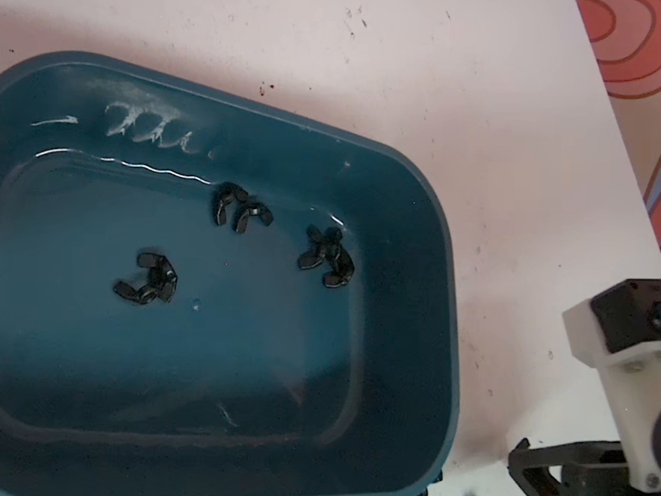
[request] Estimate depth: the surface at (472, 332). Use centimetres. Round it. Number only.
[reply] 40
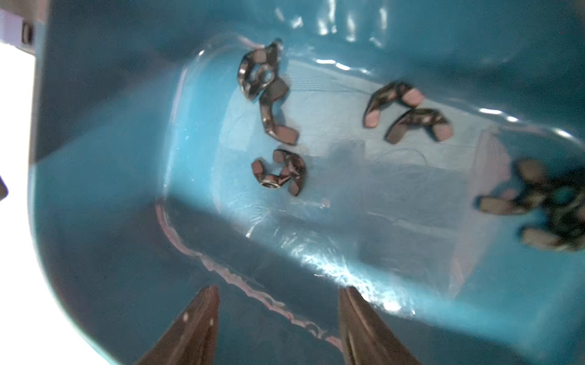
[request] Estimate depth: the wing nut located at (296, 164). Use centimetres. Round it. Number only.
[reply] 12
